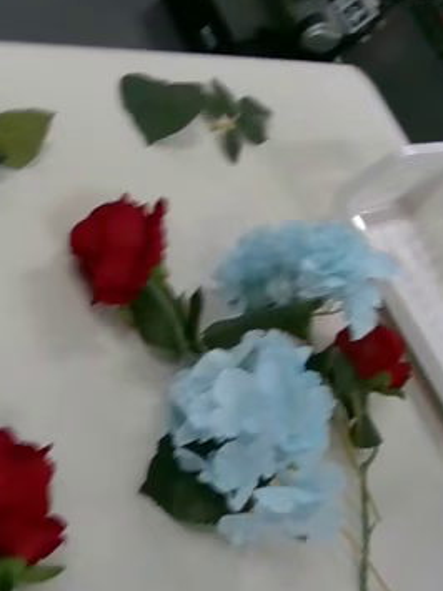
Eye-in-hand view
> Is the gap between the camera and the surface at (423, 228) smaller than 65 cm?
No
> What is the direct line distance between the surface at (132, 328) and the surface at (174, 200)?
Around 17 cm.
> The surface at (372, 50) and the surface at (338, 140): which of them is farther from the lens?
That would be the surface at (372, 50).
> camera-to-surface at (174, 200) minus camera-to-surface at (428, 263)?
Estimated -32 cm.
